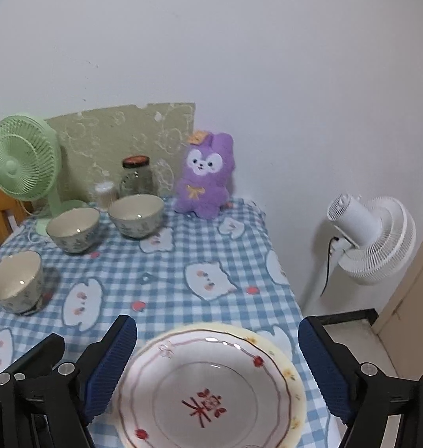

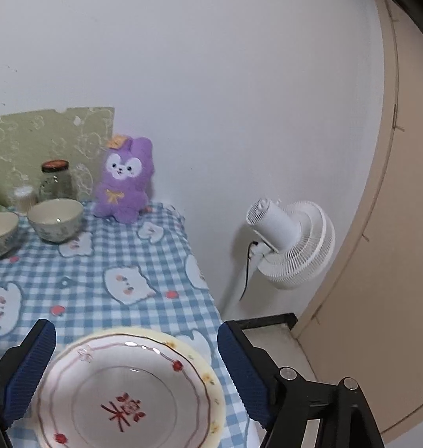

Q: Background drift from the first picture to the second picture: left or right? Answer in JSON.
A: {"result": "left"}
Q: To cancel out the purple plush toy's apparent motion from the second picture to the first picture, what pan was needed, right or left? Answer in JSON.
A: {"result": "right"}
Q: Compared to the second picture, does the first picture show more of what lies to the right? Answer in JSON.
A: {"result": "no"}
